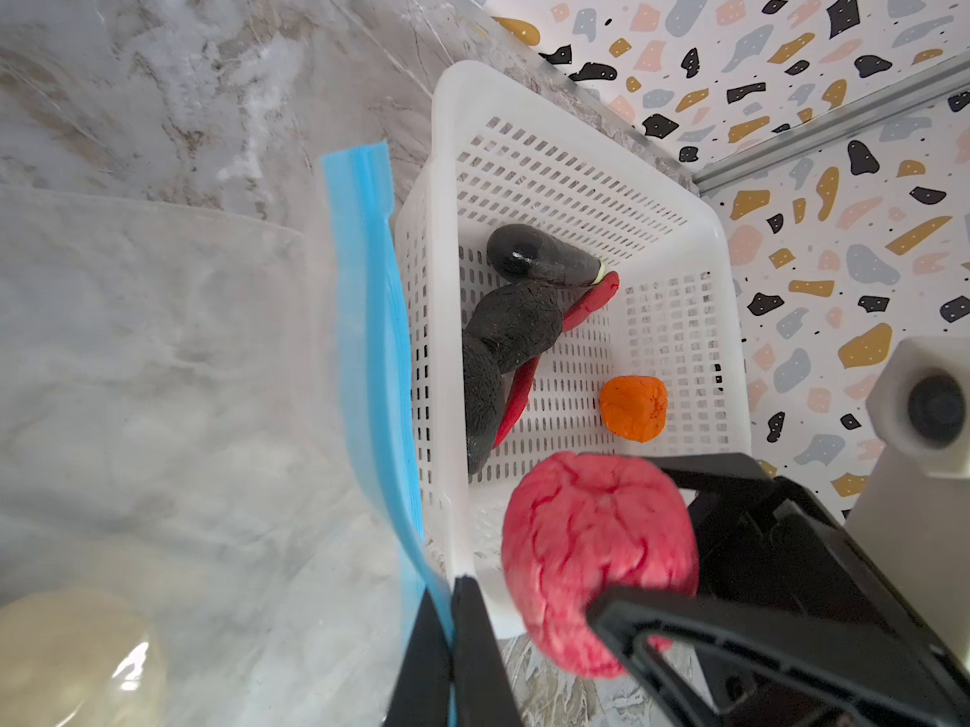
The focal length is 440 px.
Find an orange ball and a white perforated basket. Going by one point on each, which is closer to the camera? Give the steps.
Orange ball: pixel (634, 395), depth: about 40.1 cm
White perforated basket: pixel (521, 163), depth: about 29.1 cm
Compare the depths: 29.1 < 40.1
Closer to the camera: white perforated basket
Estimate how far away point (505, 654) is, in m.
0.331
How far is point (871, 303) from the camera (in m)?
0.565
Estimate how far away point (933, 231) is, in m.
0.526
